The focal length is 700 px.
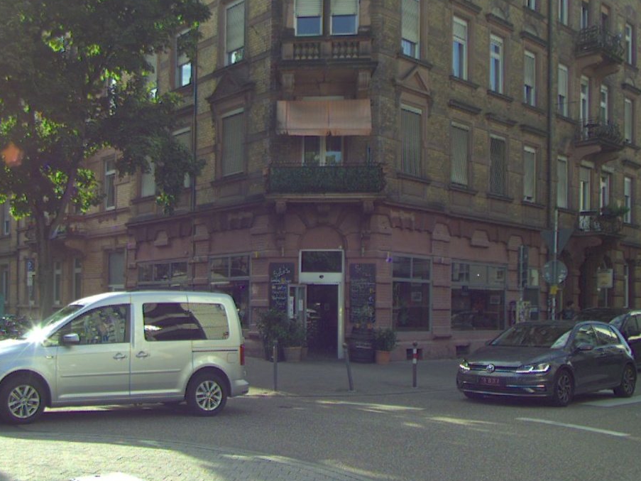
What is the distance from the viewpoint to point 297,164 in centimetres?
1995

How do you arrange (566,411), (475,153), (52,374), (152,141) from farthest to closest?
(475,153) → (152,141) → (566,411) → (52,374)

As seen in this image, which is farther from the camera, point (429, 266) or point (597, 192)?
point (597, 192)

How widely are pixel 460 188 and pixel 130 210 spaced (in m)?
11.7

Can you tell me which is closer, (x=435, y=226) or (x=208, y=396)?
(x=208, y=396)

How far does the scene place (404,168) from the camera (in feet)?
72.7

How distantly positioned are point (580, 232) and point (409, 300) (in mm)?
10264

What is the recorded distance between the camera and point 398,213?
21601mm

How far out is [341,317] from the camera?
67.9 ft

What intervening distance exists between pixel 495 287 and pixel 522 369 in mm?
14400

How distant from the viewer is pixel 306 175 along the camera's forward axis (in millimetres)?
19949

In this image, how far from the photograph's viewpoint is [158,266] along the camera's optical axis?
87.3ft

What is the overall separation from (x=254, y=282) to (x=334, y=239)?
2622 mm

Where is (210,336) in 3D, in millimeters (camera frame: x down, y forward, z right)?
(1340, 10090, -1609)

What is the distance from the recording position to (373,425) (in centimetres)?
903

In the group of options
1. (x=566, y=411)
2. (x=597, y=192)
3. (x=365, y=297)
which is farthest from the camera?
(x=597, y=192)

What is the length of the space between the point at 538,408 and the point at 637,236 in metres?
27.0

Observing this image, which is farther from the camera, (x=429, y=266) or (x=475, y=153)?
(x=475, y=153)

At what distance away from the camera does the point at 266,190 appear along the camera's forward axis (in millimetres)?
19717

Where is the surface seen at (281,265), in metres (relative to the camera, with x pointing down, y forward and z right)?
(0.70, 20.53, -1.18)

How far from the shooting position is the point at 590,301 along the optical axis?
31273 millimetres

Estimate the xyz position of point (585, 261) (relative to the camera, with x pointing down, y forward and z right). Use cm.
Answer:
(91, 3147, 1073)

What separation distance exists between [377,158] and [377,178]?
0.60 metres
